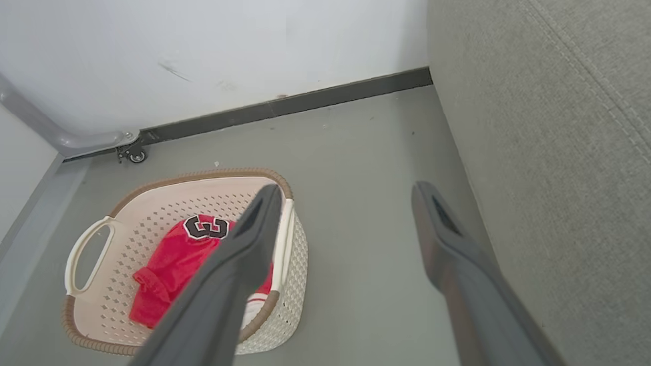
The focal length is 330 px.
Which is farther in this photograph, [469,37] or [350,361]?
[350,361]

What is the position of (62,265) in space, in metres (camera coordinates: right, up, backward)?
(-0.531, -0.168, -0.656)

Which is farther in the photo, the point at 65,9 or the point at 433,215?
the point at 65,9

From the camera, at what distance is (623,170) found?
0.167m

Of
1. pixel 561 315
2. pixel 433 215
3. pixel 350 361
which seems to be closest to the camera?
pixel 433 215

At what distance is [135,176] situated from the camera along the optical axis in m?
0.761

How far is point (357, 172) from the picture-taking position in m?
0.609

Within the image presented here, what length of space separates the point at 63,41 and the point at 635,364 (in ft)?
2.813

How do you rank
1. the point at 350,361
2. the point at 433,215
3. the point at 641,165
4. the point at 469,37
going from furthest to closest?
the point at 350,361 → the point at 469,37 → the point at 641,165 → the point at 433,215

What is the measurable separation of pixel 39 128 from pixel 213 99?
38.2cm

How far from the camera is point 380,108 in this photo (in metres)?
0.692

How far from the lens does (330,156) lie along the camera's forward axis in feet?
2.127

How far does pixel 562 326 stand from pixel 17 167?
0.910 meters

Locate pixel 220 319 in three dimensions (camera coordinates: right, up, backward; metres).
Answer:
(-0.021, -0.027, -0.066)

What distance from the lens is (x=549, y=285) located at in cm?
22.6

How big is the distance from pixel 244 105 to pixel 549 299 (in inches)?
25.90

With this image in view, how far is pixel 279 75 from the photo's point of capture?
667 mm

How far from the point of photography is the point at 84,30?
0.577 m

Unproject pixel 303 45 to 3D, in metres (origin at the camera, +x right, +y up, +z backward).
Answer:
(-0.040, 0.259, -0.613)

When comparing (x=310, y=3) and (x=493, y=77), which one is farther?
(x=310, y=3)

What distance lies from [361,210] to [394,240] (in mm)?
79

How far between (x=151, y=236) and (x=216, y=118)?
1.076 ft

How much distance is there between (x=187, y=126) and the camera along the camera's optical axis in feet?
2.543
